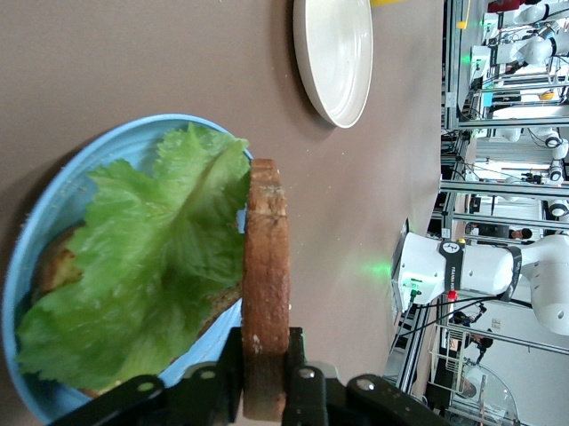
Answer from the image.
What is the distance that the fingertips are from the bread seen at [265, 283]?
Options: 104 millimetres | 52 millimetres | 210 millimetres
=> 52 millimetres
